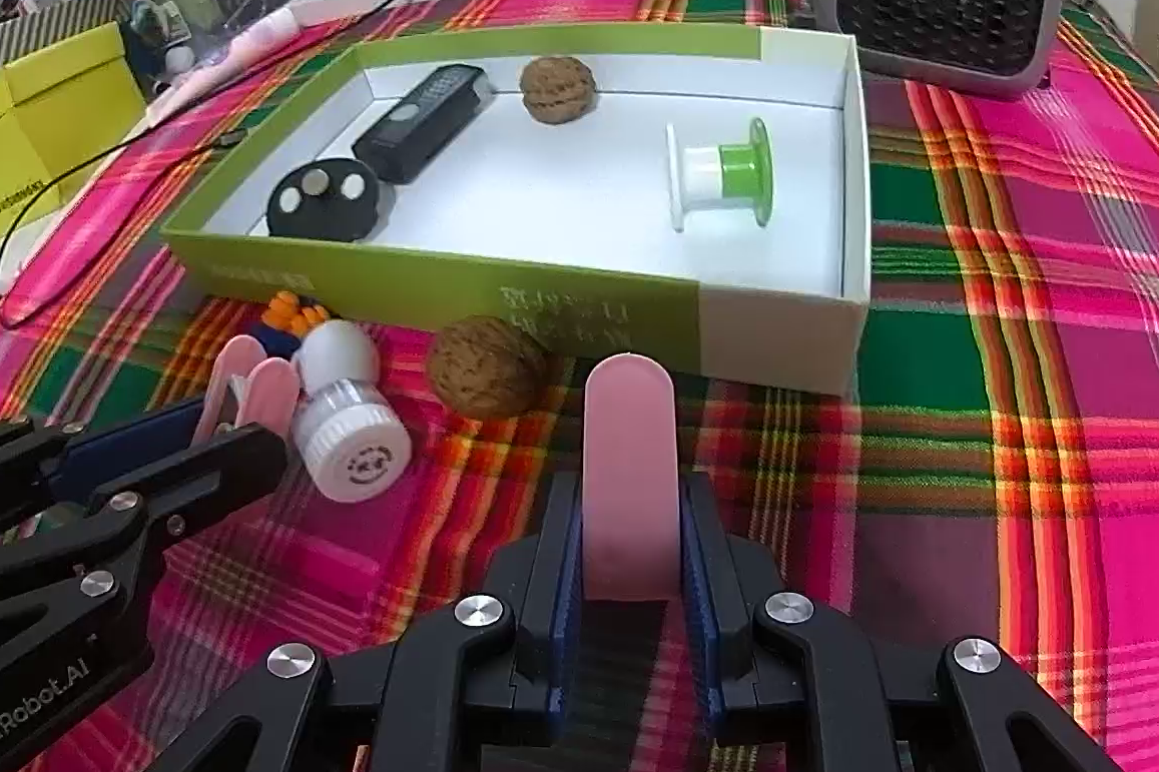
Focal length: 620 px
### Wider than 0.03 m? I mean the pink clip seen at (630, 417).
no

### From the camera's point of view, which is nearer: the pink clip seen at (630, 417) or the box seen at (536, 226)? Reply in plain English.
The pink clip is closer.

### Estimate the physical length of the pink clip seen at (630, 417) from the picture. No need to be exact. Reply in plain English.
I make the pink clip seen at (630, 417) about 0.05 m.

